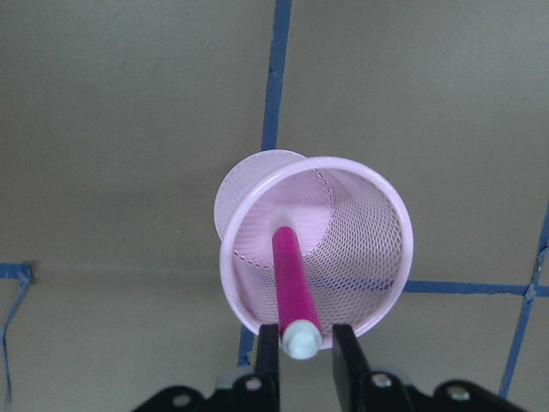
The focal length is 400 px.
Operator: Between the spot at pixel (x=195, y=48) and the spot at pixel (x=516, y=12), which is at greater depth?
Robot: spot at pixel (x=516, y=12)
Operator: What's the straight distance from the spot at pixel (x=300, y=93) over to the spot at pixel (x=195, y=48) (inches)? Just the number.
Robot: 2.8
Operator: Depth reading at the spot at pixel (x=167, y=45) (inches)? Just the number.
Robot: 9.2
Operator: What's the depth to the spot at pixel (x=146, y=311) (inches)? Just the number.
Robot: 10.5
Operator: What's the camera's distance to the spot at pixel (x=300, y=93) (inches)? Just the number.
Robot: 10.2
